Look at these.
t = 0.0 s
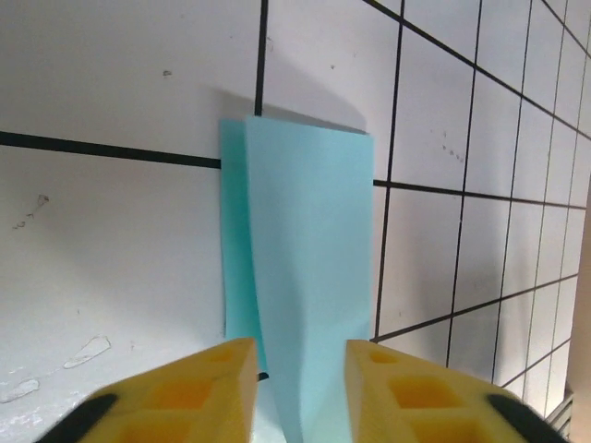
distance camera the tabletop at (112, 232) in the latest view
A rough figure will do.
roughly 129 millimetres
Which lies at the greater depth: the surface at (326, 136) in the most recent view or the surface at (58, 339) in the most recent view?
the surface at (326, 136) in the most recent view
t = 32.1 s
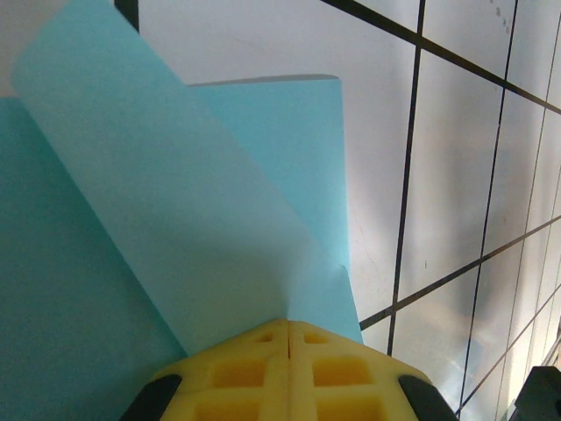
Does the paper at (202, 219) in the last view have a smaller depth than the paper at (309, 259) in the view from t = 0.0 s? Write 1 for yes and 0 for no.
1
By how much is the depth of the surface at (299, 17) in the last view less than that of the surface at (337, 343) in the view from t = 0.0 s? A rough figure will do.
128 millimetres
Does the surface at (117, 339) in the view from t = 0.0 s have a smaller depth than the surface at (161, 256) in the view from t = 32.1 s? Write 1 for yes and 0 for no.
0
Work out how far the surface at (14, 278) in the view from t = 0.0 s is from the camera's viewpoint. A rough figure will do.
roughly 112 millimetres
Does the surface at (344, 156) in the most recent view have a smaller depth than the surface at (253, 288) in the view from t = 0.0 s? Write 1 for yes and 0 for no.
1
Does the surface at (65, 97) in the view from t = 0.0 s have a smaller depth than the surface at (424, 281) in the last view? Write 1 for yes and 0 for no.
1
